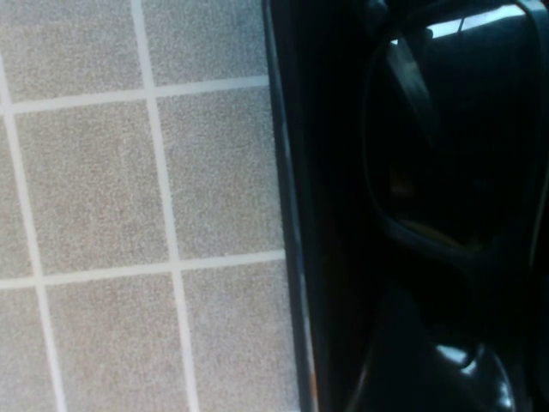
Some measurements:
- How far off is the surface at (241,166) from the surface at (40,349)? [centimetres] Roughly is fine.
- They're about 8 cm apart.
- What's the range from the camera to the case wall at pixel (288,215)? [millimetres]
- The case wall at pixel (288,215) sits about 144 mm away.
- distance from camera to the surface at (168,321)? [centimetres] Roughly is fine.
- I'd say 15 cm.
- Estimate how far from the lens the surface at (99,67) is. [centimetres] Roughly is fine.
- It's roughly 14 cm from the lens.
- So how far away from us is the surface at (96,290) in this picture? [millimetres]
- It's about 148 mm away.
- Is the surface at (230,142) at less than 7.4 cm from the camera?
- no
